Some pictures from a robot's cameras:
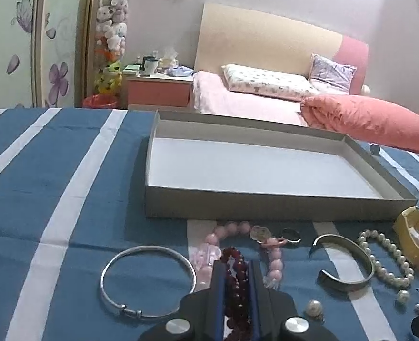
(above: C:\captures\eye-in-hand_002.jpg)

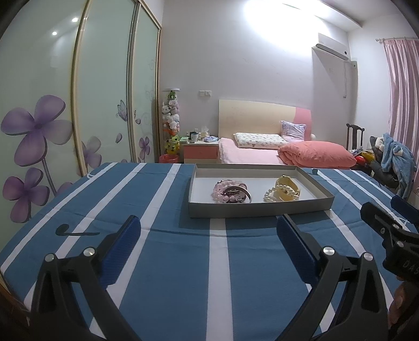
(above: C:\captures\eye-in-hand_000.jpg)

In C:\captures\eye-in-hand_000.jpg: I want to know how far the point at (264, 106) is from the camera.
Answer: 2157 millimetres
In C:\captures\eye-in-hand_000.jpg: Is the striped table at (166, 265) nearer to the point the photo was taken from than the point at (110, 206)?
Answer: yes
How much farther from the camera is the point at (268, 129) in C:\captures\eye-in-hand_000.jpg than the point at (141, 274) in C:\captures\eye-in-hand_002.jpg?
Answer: 2040 millimetres
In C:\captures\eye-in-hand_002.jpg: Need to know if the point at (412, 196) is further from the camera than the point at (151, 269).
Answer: yes
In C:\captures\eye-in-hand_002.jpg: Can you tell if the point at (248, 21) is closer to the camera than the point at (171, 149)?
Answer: no
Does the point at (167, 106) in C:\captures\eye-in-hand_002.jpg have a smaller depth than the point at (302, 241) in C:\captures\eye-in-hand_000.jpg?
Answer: no
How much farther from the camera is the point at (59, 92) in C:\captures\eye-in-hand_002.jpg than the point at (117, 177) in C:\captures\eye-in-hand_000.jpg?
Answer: 1225 millimetres
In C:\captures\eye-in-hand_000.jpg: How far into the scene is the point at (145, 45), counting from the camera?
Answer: 1448 millimetres
